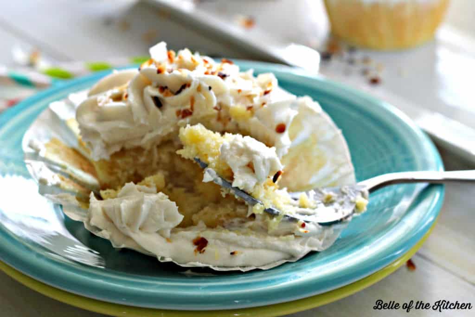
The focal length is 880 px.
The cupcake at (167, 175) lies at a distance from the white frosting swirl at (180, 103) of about 1 inch.
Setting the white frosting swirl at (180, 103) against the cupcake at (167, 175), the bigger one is the cupcake.
